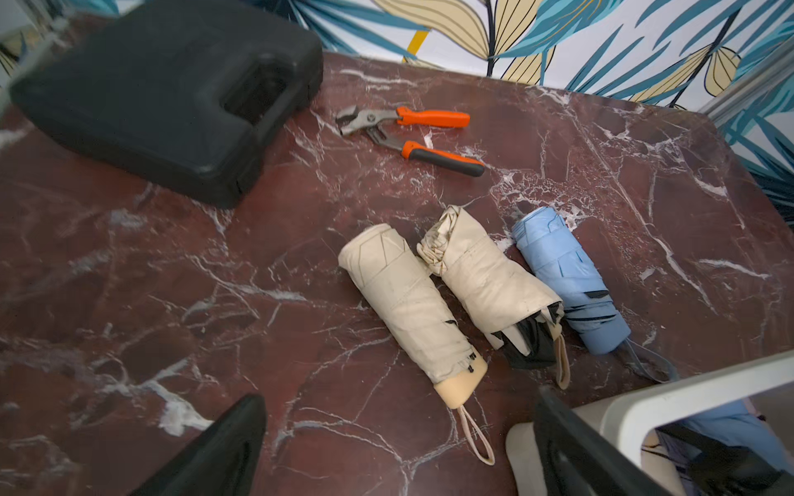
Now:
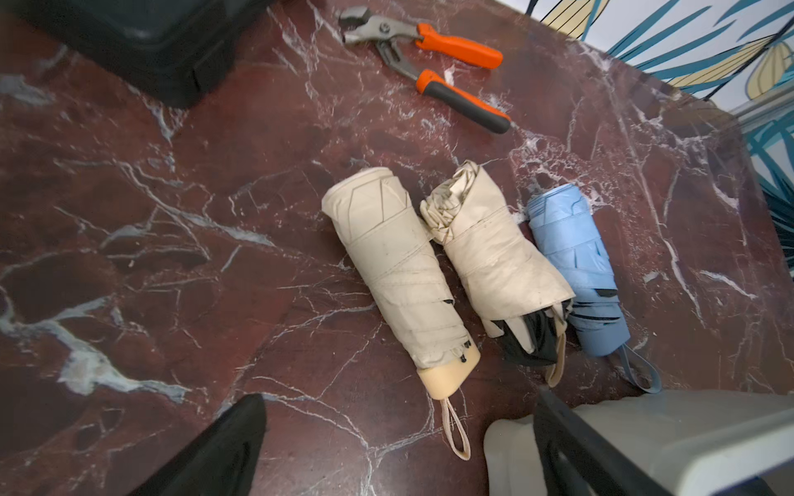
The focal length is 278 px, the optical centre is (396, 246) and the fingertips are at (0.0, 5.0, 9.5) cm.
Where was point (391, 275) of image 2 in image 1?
[399, 307]
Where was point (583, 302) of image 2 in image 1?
[577, 306]
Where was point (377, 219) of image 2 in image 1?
[381, 265]
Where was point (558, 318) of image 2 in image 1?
[550, 323]
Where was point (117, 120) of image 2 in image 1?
[186, 226]
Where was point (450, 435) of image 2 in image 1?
[473, 444]
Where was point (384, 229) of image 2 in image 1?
[388, 271]
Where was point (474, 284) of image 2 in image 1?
[471, 304]
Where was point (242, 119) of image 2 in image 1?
[272, 207]
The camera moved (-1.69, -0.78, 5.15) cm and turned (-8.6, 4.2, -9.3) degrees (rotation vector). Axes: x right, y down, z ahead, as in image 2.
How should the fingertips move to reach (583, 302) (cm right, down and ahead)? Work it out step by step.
In image 1: (577, 306)
Lens distortion: small
Corrected for the turn = (577, 306) rotated by (8.6, -4.2, 9.3) degrees = (537, 287)
Shift in x = 537 − 583 = -46 px
Pixels from centre = 537 − 396 = 141 px
Depth = (focal length × move right − pixels from centre × move ahead) / shift = (278 × (-1.69) − 141 × 5.15) / (-46) = (-469.82 − 726.15) / (-46) = -1195.97 / (-46) = 26.0 cm
Right of the camera ≈ 17.5 cm
Down from the camera ≈ 4.9 cm
From the fingertips = (right, down, depth) − fingertips = (17.5, 4.9, 26.0) − (0.0, 5.0, 9.5) = (17.5, -0.1, 16.5) cm
Is that point where the fingertips would close? no
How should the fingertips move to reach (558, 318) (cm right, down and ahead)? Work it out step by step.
In image 1: (550, 323)
Lens distortion: small
Corrected for the turn = (550, 323) rotated by (8.6, -4.2, 9.3) degrees = (510, 298)
Shift in x = 510 − 558 = -48 px
Pixels from centre = 510 − 396 = 114 px
Depth = (focal length × move right − pixels from centre × move ahead) / shift = (278 × (-1.69) − 114 × 5.15) / (-48) = (-469.82 − 587.1) / (-48) = -1056.92 / (-48) = 22.0 cm
Right of the camera ≈ 12.8 cm
Down from the camera ≈ 5.4 cm
From the fingertips = (right, down, depth) − fingertips = (12.8, 5.4, 22.0) − (0.0, 5.0, 9.5) = (12.8, 0.4, 12.5) cm
Is that point where the fingertips would close? no
